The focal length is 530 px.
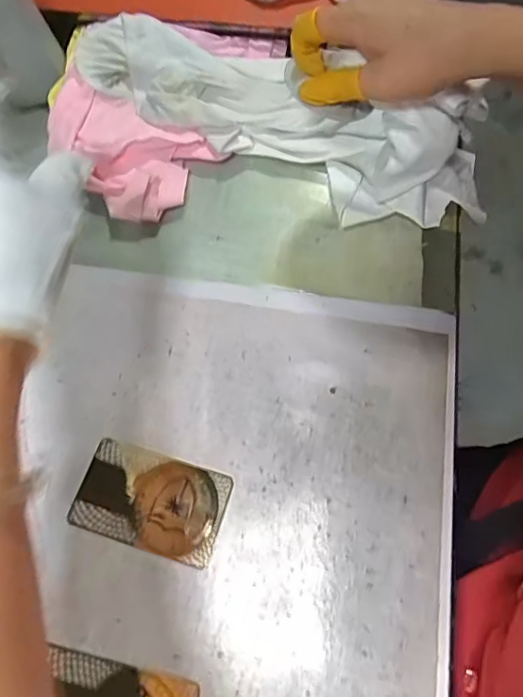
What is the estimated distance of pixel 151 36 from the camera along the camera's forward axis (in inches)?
16.01

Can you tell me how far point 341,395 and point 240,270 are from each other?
0.116 meters

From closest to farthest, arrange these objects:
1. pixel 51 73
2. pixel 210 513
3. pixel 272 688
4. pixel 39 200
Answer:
pixel 39 200, pixel 272 688, pixel 210 513, pixel 51 73

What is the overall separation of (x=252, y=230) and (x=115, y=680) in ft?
0.904

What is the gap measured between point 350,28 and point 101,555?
32.5 cm

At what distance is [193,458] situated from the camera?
336 millimetres

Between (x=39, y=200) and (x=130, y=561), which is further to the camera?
(x=130, y=561)

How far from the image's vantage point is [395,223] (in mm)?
374

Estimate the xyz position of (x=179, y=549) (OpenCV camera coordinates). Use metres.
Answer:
(-0.043, 0.108, 0.321)

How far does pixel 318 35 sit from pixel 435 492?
27.4 centimetres

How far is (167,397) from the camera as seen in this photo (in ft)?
1.150

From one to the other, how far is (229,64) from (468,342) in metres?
0.926

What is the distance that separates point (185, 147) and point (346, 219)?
0.475 ft

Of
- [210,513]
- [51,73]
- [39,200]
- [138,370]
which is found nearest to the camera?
[39,200]

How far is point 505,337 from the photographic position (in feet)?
3.779

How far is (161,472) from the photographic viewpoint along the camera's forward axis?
33.5 cm

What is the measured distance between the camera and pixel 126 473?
33.8 cm

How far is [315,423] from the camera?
0.333 metres

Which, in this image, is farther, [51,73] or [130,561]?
[51,73]

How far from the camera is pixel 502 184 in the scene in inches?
42.23

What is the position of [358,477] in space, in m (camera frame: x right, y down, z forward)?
(0.057, 0.072, 0.318)

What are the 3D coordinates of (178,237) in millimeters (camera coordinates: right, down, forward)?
(-61, -85, 394)

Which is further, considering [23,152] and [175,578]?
[23,152]
